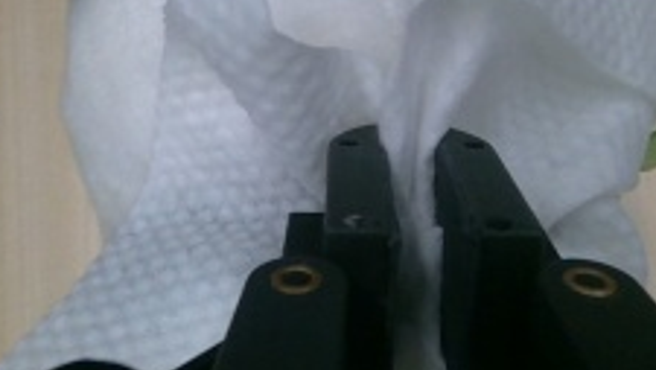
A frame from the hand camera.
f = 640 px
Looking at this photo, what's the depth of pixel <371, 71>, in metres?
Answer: approximately 0.110 metres
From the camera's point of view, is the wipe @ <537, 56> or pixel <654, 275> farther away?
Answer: pixel <654, 275>
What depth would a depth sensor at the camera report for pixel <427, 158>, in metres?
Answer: approximately 0.103 metres
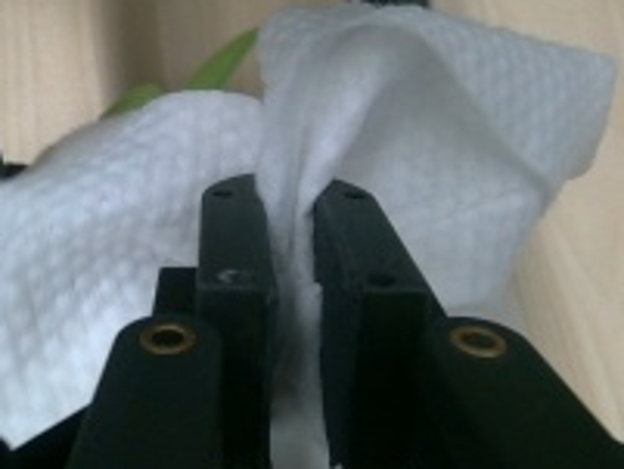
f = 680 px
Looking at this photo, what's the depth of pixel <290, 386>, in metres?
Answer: approximately 0.091 metres
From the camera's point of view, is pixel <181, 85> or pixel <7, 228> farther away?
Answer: pixel <181, 85>
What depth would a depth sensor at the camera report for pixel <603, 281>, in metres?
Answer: approximately 0.230 metres
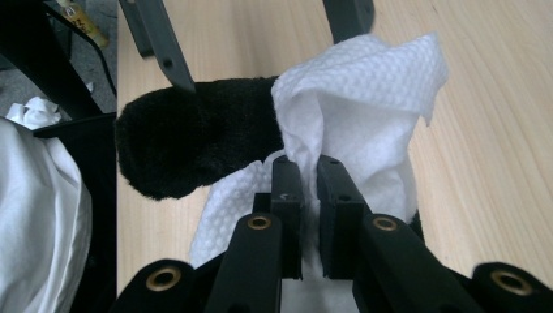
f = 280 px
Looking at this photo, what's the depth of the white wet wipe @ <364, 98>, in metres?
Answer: approximately 0.090 metres
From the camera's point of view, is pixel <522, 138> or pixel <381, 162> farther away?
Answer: pixel <522, 138>
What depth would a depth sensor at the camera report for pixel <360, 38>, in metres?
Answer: approximately 0.101 metres
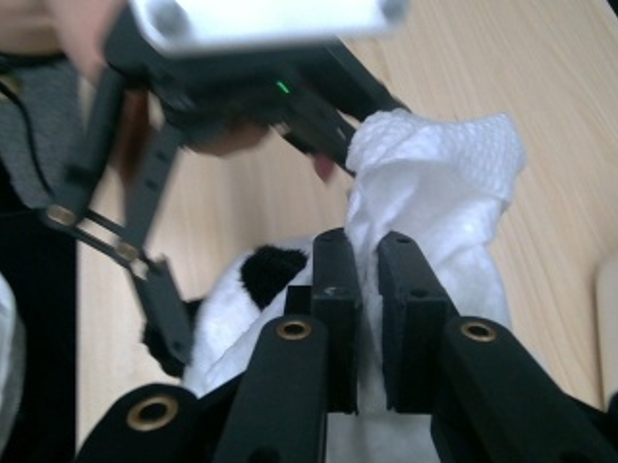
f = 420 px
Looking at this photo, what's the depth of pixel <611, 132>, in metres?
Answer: approximately 0.422 metres
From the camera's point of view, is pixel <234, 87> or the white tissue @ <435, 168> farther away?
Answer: pixel <234, 87>
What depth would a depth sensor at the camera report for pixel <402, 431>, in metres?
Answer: approximately 0.084 metres
